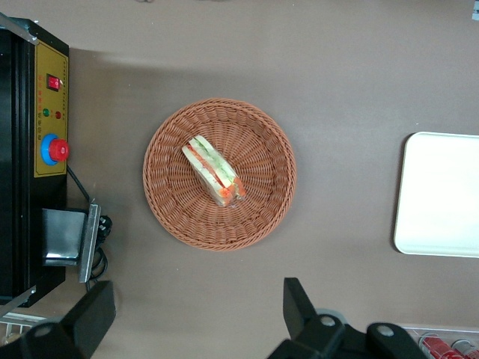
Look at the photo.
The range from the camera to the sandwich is 50 centimetres.
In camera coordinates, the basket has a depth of 58 centimetres.
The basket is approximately 29 centimetres in width.
